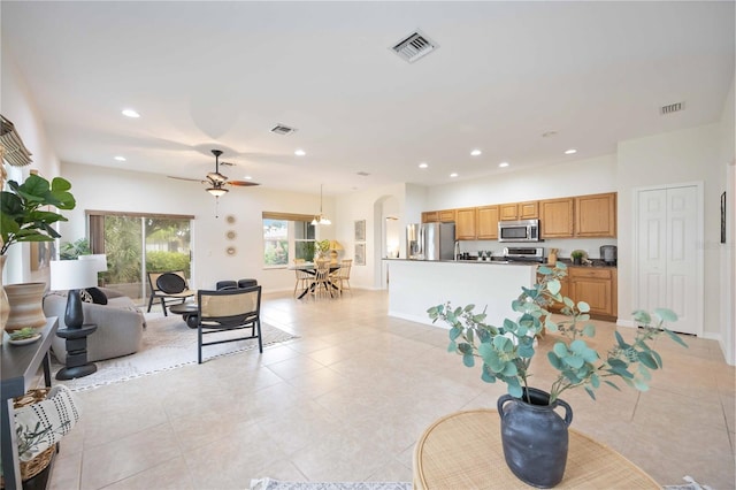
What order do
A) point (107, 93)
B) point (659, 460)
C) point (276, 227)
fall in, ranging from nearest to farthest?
point (659, 460), point (107, 93), point (276, 227)

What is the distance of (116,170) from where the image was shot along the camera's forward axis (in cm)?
611

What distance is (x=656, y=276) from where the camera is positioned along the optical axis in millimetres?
4379

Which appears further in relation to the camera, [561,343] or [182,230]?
[182,230]

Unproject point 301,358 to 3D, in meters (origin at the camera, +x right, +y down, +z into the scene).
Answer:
(-0.75, 1.29, 3.46)

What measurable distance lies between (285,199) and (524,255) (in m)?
6.17

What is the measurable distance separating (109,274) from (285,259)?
382 cm

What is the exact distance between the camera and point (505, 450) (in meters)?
1.03

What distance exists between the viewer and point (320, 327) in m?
4.73

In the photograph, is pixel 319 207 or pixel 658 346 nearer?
pixel 658 346

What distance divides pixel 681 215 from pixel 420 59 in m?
4.33

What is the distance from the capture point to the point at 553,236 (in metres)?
5.88

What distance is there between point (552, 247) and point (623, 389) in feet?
12.9

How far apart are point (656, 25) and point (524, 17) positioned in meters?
0.99

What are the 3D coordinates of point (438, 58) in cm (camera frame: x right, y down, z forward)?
(59, -155, 253)

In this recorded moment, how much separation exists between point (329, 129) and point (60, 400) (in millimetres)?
3564

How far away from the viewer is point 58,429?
63.4 inches

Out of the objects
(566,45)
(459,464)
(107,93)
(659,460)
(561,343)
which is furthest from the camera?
(107,93)

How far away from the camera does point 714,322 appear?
156 inches

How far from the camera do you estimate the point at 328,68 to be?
105 inches

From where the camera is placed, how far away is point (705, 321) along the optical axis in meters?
4.04

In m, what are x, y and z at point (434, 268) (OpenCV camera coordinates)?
(1.05, 0.37, 4.84)
